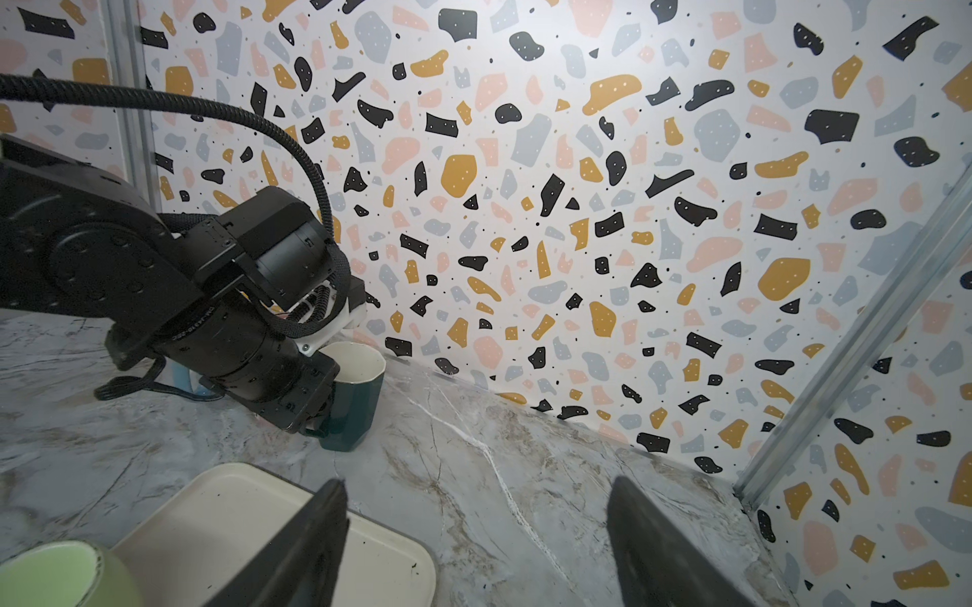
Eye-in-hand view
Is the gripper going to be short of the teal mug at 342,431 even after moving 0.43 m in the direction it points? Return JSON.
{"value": false}

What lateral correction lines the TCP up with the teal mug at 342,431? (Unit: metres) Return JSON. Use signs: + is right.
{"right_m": -0.163}

